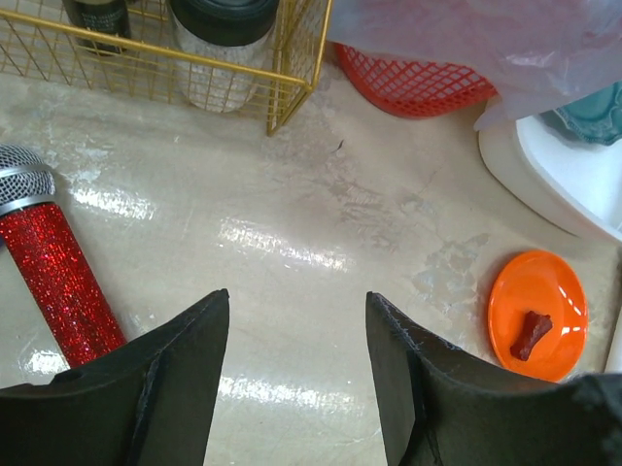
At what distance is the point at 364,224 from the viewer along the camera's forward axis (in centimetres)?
38.0

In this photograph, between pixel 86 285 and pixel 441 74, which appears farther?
pixel 441 74

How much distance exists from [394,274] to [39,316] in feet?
1.003

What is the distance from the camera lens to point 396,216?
39.3 cm

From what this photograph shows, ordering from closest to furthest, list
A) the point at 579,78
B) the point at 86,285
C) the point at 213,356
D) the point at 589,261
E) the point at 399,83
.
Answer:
1. the point at 213,356
2. the point at 579,78
3. the point at 86,285
4. the point at 399,83
5. the point at 589,261

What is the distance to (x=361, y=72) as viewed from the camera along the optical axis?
36.0 cm

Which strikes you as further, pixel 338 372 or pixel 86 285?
pixel 338 372

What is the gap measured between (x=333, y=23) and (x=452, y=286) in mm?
283

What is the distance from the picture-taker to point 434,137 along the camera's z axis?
1.370 feet

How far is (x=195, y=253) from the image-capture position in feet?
1.057

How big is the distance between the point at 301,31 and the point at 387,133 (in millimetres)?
152

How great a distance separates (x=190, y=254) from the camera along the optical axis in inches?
12.63

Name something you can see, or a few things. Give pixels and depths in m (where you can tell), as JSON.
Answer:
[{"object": "white tub", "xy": [554, 170]}, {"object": "kitchen counter", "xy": [292, 214], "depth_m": 0.354}, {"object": "orange plate", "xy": [525, 290], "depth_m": 0.436}, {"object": "gold wire basket", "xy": [194, 58]}, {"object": "red glittery microphone", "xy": [53, 272], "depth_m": 0.252}]

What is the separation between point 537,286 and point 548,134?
19.6 cm

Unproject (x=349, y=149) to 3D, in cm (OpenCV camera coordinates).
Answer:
(3.2, -8.7, 38.1)

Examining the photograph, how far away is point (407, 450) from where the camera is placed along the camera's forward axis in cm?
8.5

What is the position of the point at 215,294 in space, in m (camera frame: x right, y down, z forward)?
(-0.037, 0.021, 0.136)

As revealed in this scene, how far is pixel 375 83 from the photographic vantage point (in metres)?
0.356
